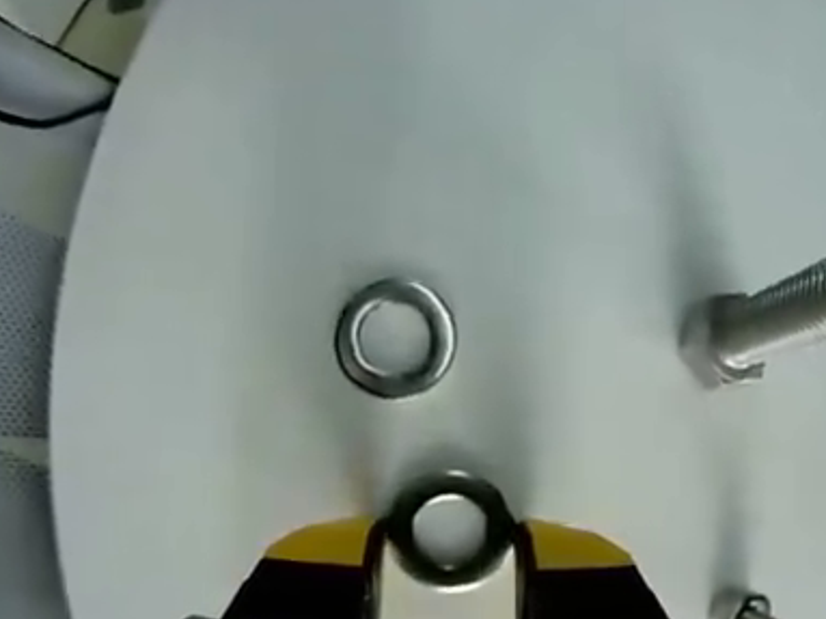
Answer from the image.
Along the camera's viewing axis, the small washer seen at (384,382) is 130 millimetres out.
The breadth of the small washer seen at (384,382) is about 36 millimetres.
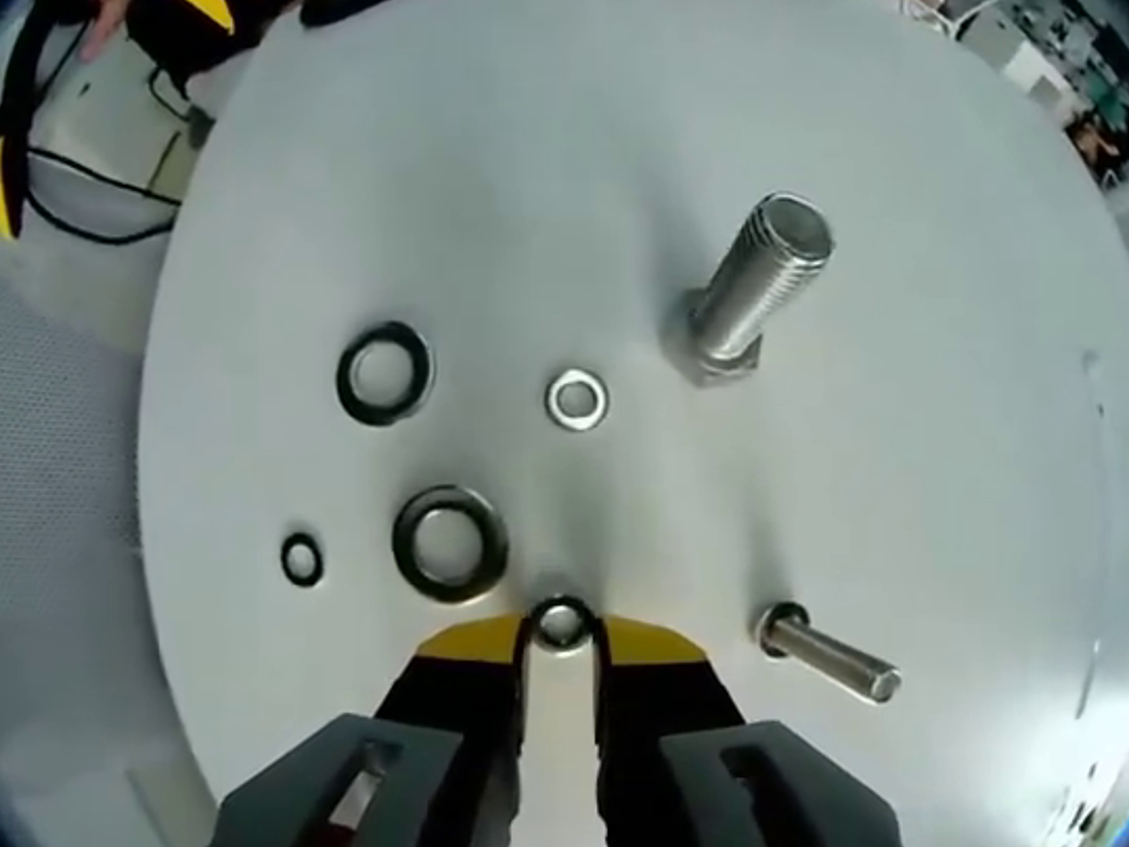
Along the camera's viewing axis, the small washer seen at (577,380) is 136 millimetres out.
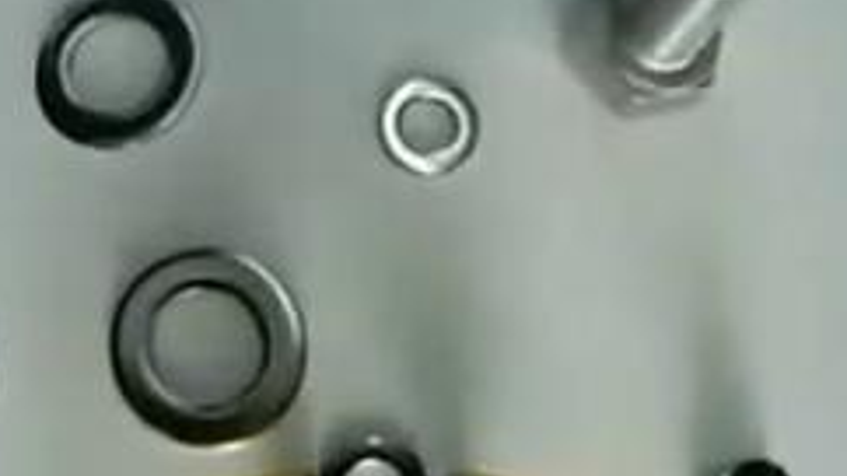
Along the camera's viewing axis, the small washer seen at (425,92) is 143 millimetres out.
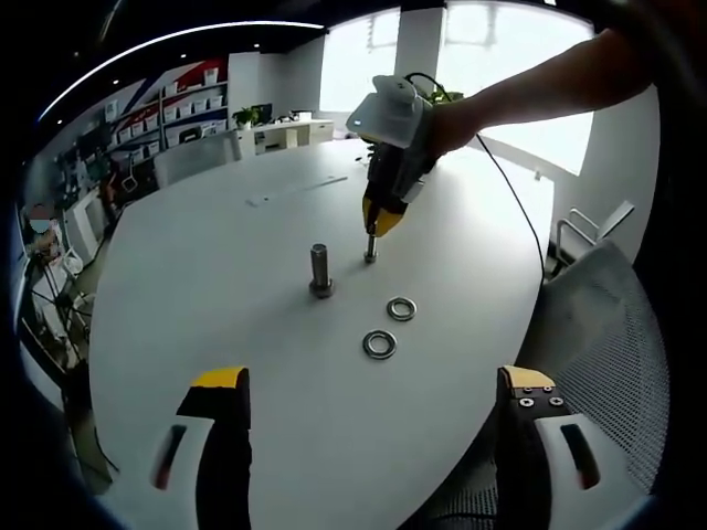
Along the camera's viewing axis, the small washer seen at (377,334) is 251 millimetres out.
